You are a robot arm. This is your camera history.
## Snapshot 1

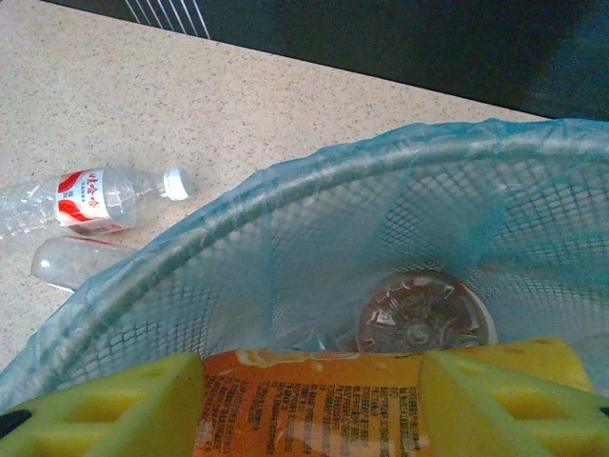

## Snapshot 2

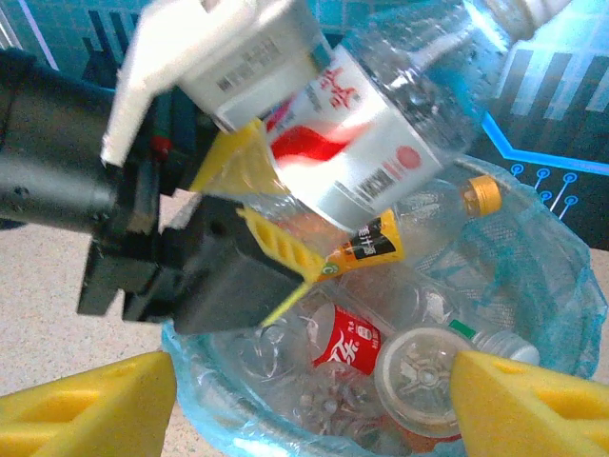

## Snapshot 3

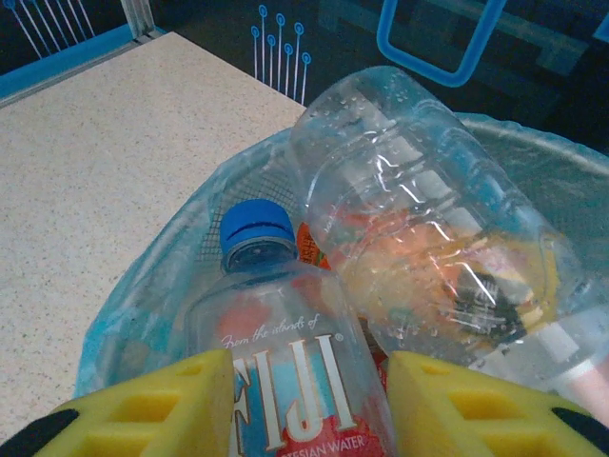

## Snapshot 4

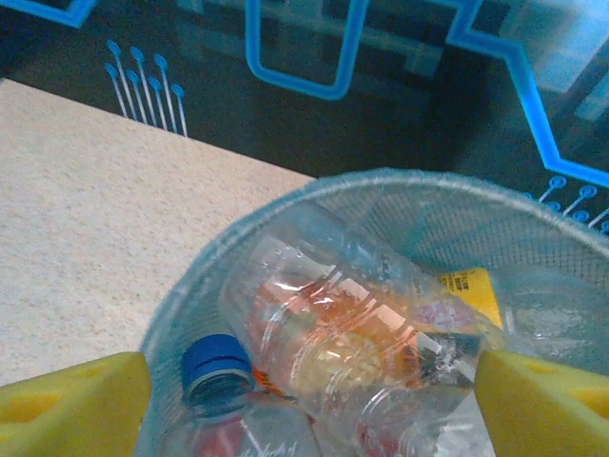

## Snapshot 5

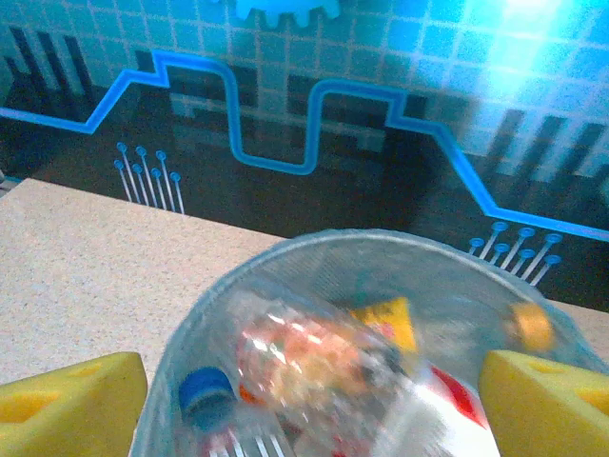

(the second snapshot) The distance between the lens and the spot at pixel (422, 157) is 0.142 metres.
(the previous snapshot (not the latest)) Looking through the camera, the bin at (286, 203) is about 0.186 metres away.
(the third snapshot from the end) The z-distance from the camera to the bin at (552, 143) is 0.191 metres.
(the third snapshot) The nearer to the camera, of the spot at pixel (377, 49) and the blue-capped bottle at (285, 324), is the blue-capped bottle at (285, 324).
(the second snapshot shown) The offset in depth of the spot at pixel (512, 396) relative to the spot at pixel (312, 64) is -0.052 metres.
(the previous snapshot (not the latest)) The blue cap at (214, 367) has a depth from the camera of 0.154 metres.
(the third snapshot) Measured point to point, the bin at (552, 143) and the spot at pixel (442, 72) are 0.303 metres apart.
